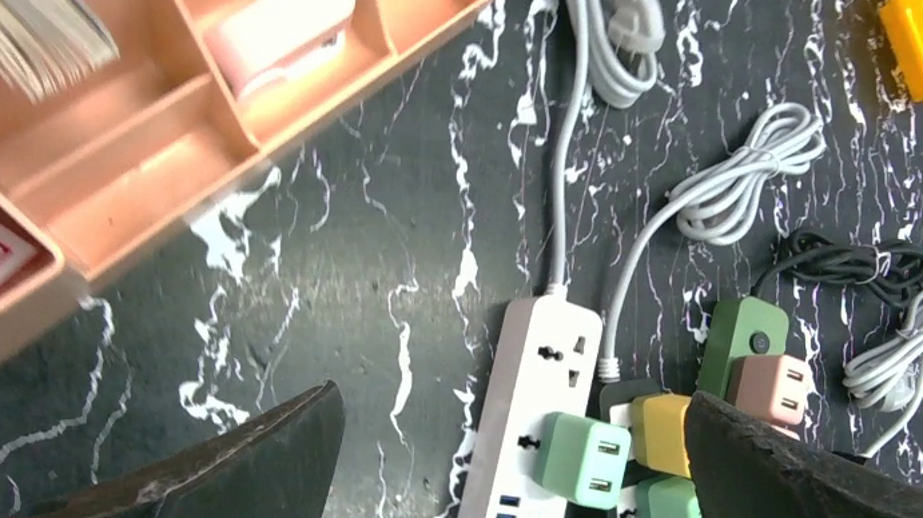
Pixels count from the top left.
If the gripper moves 20 cm in the direction it points, is it still short of the yellow plug at (x=659, y=410), or not? Write 1 for yes and 0 for no. Answer: 0
Tell me the sideways distance I'd have to cover to line up with the teal plug at (x=584, y=443). Measure in cm. Answer in a sentence. Answer: Compared with the fingertips, the teal plug at (x=584, y=443) sits off to the side by 3.4 cm to the right.
how much to nudge the hand left or right for the yellow plug at (x=659, y=410)
Measure in cm. Answer in a sentence. Answer: I need to move sideways to line up with the yellow plug at (x=659, y=410), and the move is 8.2 cm to the right.
Compute the distance along the gripper's forward axis from the finger tips to the teal plug at (x=584, y=443). Measure in cm. Answer in a sentence. Answer: Along where the gripper points, the separation between its tips and the teal plug at (x=584, y=443) is 4.9 cm.
Should the TCP slide left or right to align with the green socket strip at (x=750, y=323)? Answer in a sentence. Answer: Measured against the claw, the green socket strip at (x=750, y=323) lies right.
Let me know the depth of the green socket strip at (x=750, y=323). Measure in cm. Answer in a sentence. Answer: In camera coordinates, the green socket strip at (x=750, y=323) has a depth of 40.4 cm.
